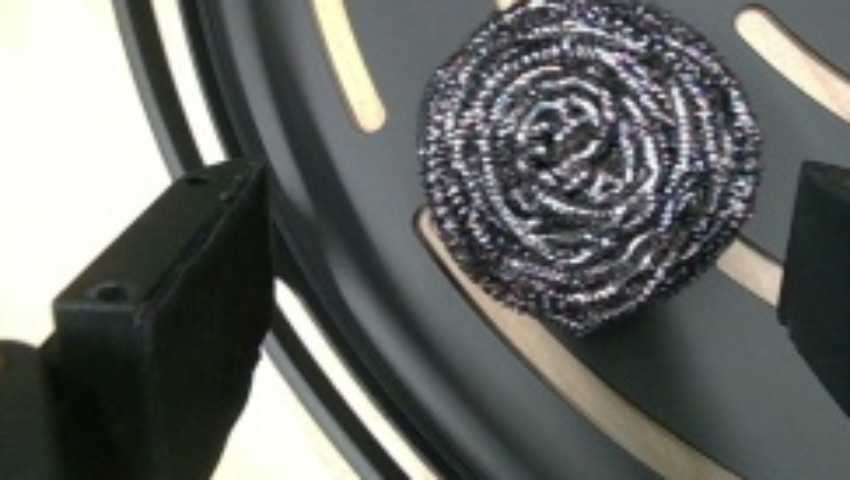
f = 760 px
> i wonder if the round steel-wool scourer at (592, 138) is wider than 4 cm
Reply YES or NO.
YES.
